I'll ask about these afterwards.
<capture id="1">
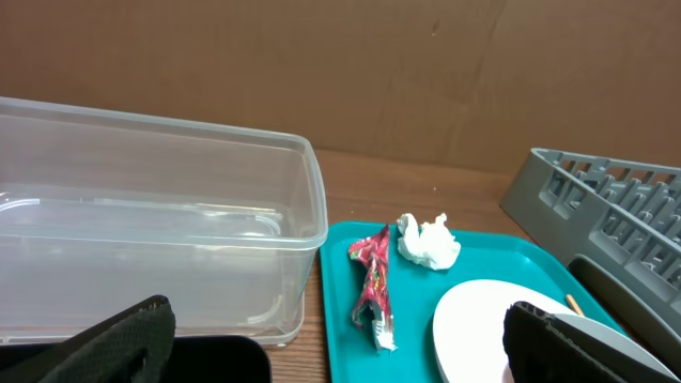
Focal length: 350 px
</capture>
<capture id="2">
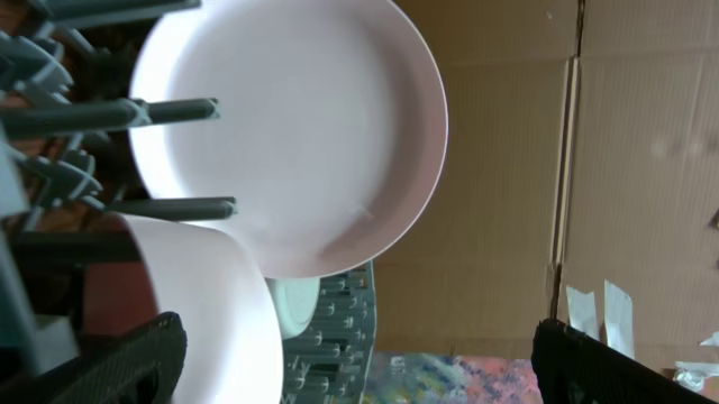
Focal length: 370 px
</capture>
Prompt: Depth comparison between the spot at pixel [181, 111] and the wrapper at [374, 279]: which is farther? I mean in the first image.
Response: Probably the spot at pixel [181, 111].

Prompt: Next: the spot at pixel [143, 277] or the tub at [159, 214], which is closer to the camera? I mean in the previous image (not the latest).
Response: Going with the spot at pixel [143, 277].

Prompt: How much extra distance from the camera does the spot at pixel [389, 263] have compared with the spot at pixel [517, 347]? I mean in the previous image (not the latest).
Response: Approximately 0.294 meters.

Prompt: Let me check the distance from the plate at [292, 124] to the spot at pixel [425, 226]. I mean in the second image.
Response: Just about 0.527 meters.

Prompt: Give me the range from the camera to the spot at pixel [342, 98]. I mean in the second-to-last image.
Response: 0.587 meters or so.

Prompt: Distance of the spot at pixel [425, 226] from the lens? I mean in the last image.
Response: It's about 0.720 meters away.

